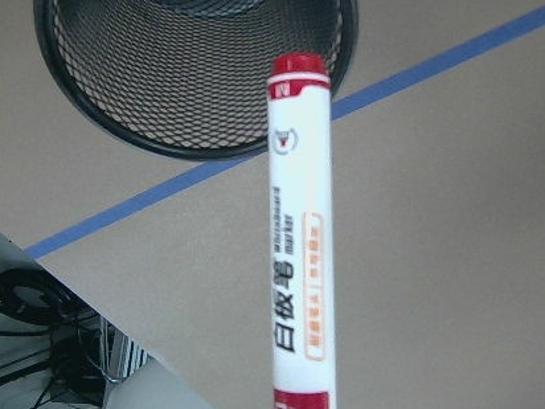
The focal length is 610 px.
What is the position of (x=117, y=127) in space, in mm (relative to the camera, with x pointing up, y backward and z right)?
(25, -201, -51)

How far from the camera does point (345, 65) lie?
18.7cm

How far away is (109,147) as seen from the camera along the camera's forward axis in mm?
331

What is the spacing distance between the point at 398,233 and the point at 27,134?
8.89 inches

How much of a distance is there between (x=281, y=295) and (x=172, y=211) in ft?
0.792

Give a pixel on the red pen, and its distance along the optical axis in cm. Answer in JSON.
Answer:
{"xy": [302, 270], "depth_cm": 13.0}

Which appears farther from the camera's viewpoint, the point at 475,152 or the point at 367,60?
the point at 475,152

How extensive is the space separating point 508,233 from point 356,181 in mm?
111

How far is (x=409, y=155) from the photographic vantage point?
1.130 feet

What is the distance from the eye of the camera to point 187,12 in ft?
0.902

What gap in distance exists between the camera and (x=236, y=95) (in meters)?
0.230

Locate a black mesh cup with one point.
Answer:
(169, 86)

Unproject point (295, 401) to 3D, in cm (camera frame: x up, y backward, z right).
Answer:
(-4.1, -13.1, 0.5)

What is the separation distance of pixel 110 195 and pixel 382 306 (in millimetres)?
206

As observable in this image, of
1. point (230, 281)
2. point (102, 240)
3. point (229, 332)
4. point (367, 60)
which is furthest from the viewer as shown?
point (229, 332)

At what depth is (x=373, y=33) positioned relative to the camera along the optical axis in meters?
0.291

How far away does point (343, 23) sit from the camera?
179mm

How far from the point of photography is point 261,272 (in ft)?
1.329
